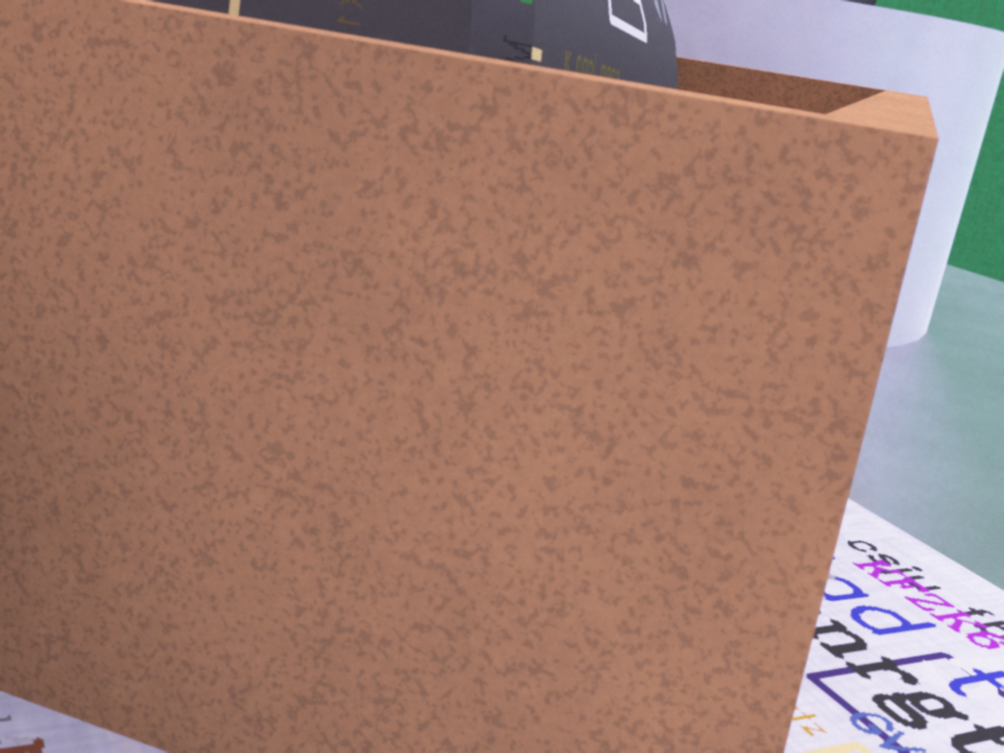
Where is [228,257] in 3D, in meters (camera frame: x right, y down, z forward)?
(-0.025, -0.011, 0.110)

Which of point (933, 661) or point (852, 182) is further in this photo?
point (933, 661)

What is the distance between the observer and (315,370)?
4.31 inches

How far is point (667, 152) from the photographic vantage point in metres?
0.10

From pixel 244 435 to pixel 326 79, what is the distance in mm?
34

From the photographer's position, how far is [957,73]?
0.34 meters

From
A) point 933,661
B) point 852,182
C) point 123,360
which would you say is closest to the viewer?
point 852,182

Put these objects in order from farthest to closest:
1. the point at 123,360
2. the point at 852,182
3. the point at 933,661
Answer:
the point at 933,661 > the point at 123,360 > the point at 852,182

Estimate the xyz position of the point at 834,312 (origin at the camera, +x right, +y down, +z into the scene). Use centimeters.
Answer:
(2.6, -0.5, 9.3)

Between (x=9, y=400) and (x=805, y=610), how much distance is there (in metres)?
0.08

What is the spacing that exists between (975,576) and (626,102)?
141mm

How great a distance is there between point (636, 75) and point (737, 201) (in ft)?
0.38

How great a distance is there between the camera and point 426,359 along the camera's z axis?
10.6cm

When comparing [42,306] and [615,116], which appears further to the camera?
[42,306]

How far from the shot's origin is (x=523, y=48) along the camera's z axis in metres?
0.15

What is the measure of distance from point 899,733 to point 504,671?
67 millimetres

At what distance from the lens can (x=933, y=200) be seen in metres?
0.35

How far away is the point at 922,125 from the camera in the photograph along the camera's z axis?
106 mm

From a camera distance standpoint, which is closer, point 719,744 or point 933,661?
point 719,744

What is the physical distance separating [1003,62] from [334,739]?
1.064ft

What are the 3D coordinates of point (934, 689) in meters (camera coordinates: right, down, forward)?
(0.059, 0.043, 0.164)

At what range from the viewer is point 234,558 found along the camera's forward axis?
117mm

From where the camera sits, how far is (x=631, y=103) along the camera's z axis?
9.5 cm
